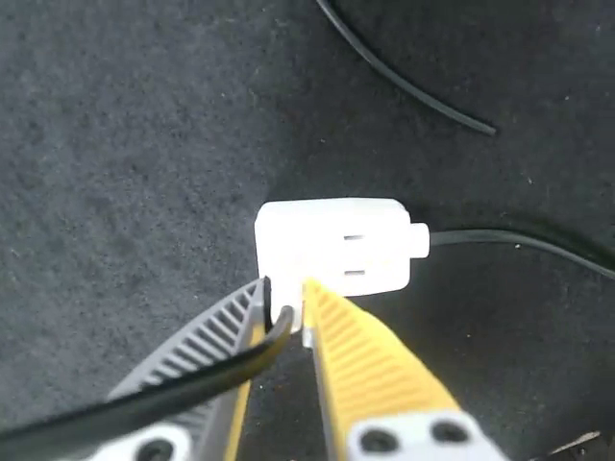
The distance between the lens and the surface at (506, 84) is 14.4 cm.
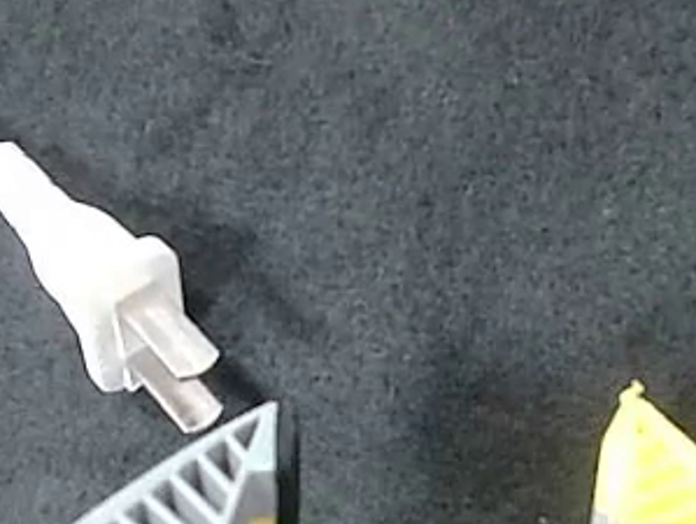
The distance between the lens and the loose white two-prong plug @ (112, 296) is 13.8 cm.
